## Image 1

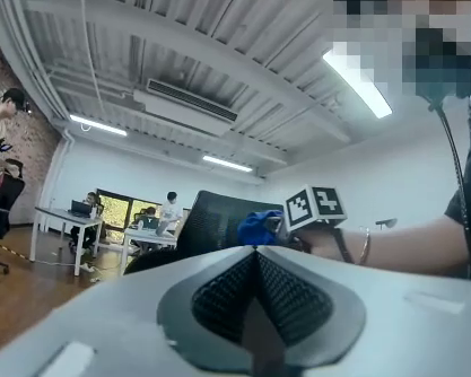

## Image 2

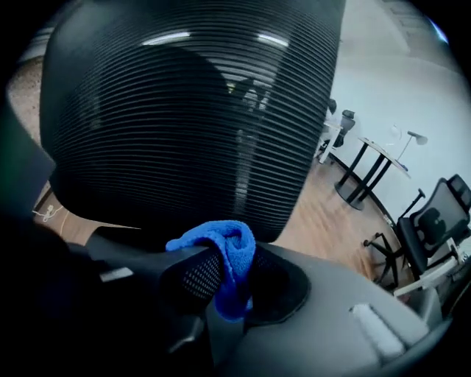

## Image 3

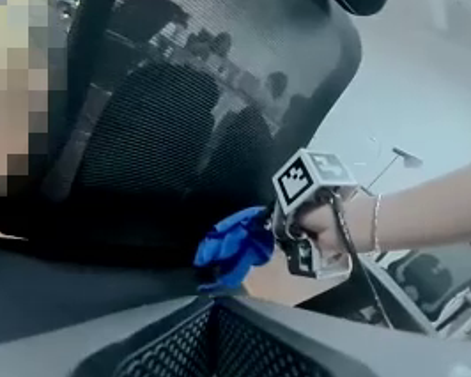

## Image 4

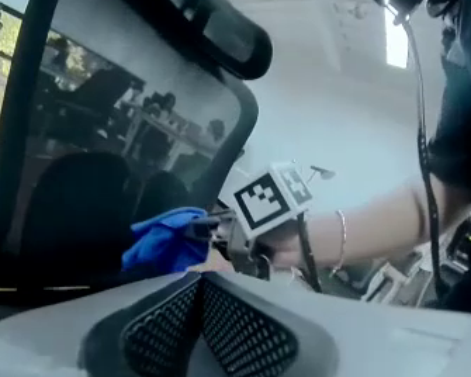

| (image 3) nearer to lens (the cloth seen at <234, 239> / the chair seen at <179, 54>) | the chair |
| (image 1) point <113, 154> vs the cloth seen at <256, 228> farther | point <113, 154> |
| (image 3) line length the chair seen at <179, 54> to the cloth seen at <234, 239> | 30 centimeters |
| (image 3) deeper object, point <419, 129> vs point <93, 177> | point <419, 129> |
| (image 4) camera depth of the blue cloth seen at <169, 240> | 32 centimeters |
